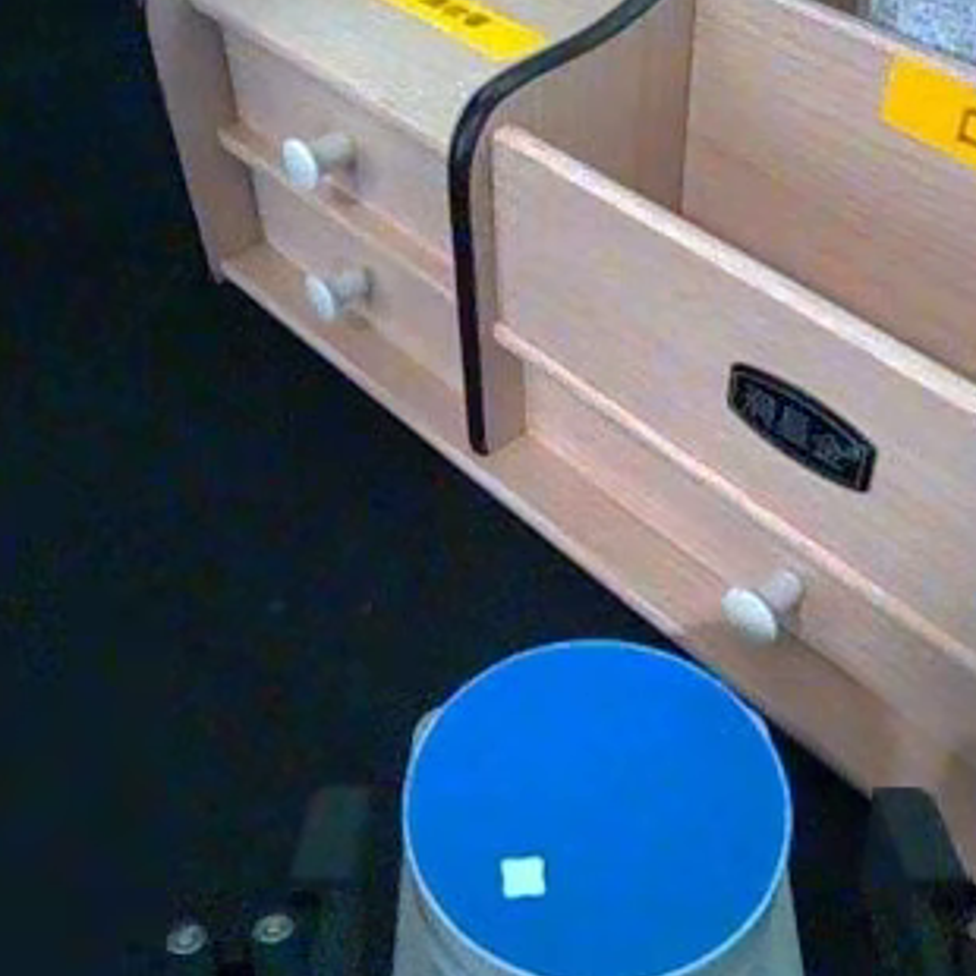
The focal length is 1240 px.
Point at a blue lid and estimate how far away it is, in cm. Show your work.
Pixel: (593, 798)
Edge pixels: (404, 815), (788, 815)
Span in pixels = 788 - 404 = 384 px
Physical span ≈ 5.3 cm
Depth = focal length * physical span / span in pixels = 1240 * 5.3 / 384 = 17.1 cm
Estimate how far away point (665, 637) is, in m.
0.259
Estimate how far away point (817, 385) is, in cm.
19.9
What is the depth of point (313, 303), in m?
0.308
